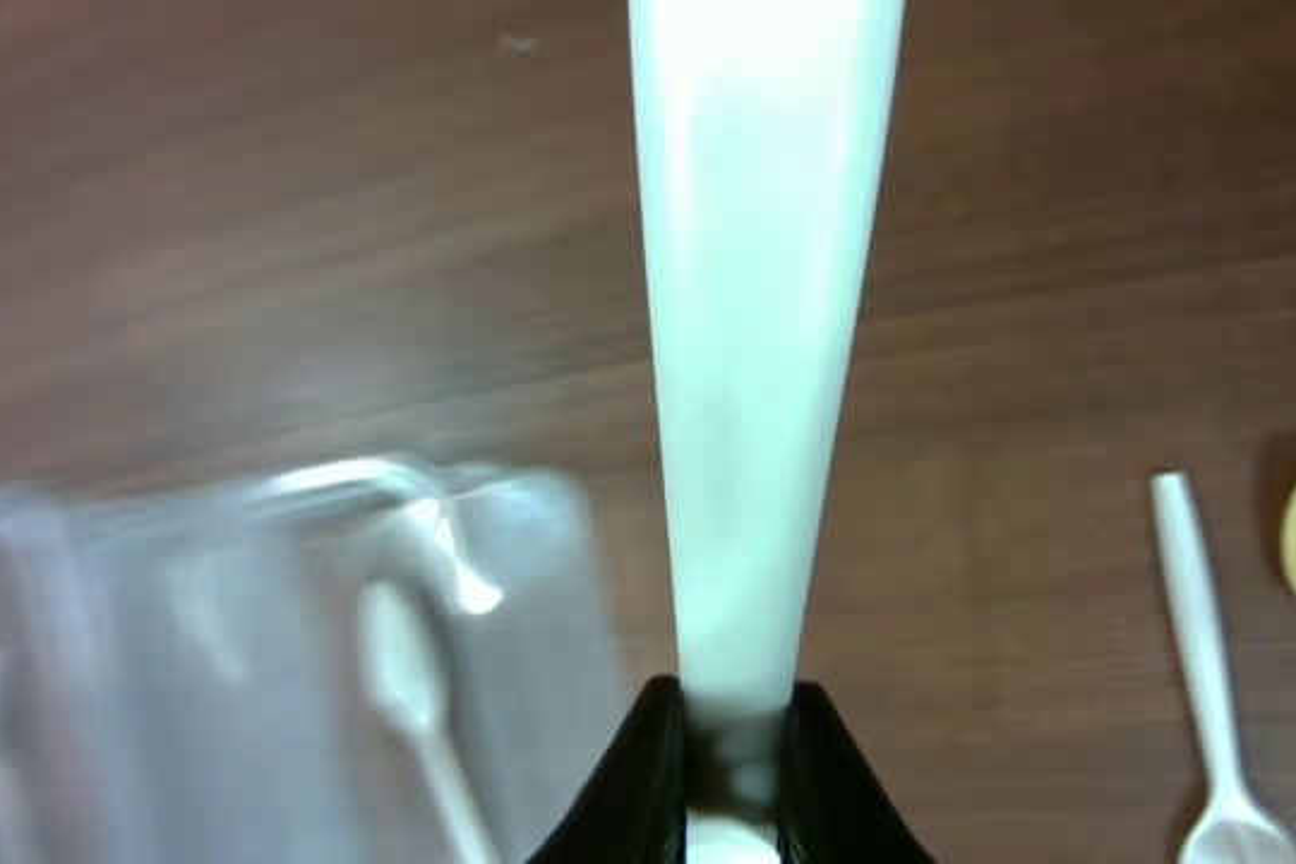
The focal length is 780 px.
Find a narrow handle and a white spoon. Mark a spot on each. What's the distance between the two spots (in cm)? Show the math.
Narrow handle: pixel (1182, 543), depth ≈ 24.5 cm
White spoon: pixel (402, 670), depth ≈ 30.8 cm
Offset across the image ≈ 28.0 cm
Depth offset = 30.8 - 24.5 = 6.3 cm
Distance = sqrt(offset across the image^2 + depth offset^2) = sqrt(28.0^2 + 6.3^2) = 28.7 cm
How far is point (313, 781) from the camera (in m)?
0.326
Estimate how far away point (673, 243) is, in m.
0.074
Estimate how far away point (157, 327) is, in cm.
33.8
